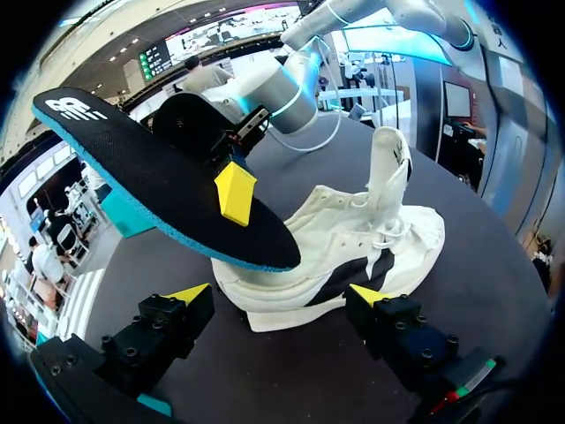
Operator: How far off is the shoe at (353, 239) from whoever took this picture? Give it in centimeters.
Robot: About 13.5 centimeters.
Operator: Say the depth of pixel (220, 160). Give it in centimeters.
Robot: Somewhere near 16.5 centimeters.
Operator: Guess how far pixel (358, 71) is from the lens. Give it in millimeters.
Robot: Pixel (358, 71) sits about 1664 millimeters away.
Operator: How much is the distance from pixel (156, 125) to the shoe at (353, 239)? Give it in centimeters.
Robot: Just about 21.0 centimeters.
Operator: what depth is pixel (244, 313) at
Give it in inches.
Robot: Its depth is about 8.4 inches.
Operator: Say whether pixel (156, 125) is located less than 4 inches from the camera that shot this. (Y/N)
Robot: N.
